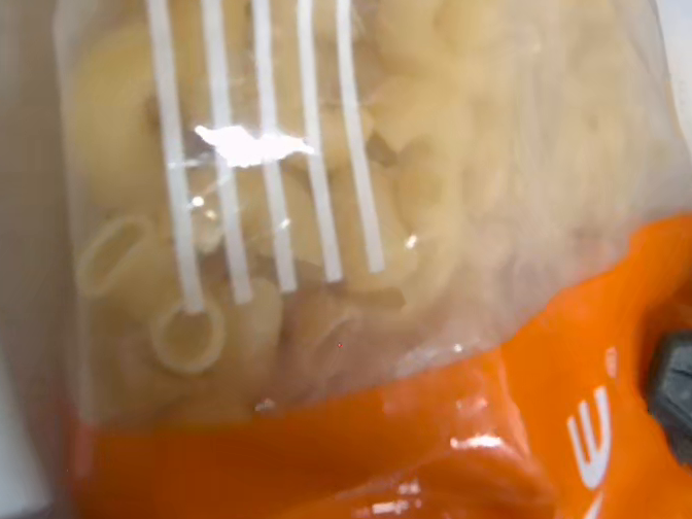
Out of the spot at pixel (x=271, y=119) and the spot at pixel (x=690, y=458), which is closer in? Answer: the spot at pixel (x=271, y=119)
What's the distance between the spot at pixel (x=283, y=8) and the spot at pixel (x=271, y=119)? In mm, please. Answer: 12 mm
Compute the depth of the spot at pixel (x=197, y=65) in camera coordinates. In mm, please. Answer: 76 mm
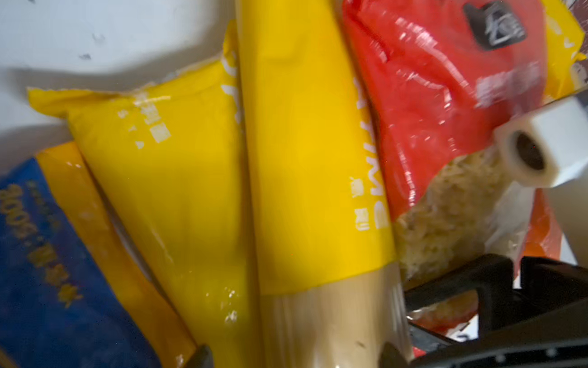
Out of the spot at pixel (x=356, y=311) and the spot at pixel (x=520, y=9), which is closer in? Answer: the spot at pixel (x=356, y=311)
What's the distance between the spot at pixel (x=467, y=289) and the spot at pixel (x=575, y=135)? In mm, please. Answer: 84 mm
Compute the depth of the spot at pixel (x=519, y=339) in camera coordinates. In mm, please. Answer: 108 mm
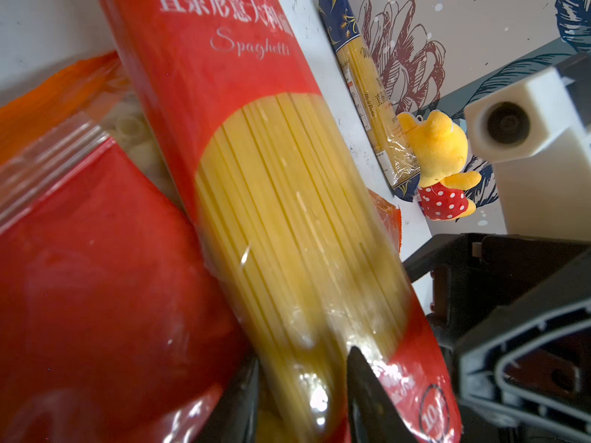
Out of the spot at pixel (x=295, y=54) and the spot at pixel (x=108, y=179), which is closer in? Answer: the spot at pixel (x=108, y=179)
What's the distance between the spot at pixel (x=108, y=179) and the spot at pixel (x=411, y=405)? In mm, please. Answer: 130 mm
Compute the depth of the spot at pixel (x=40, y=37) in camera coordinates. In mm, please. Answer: 110 mm
